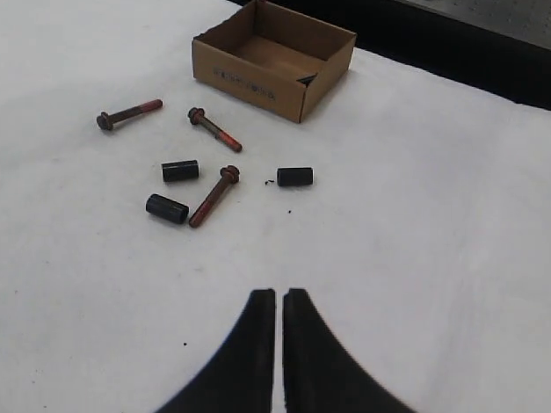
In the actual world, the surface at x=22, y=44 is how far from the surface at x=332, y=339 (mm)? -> Approximately 617 mm
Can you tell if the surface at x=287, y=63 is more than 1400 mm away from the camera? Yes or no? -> No
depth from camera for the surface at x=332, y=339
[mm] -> Approximately 85 mm
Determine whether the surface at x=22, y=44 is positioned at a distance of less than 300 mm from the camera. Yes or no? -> No
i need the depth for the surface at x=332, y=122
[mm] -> Approximately 507 mm
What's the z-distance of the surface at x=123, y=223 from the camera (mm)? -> Approximately 387 mm
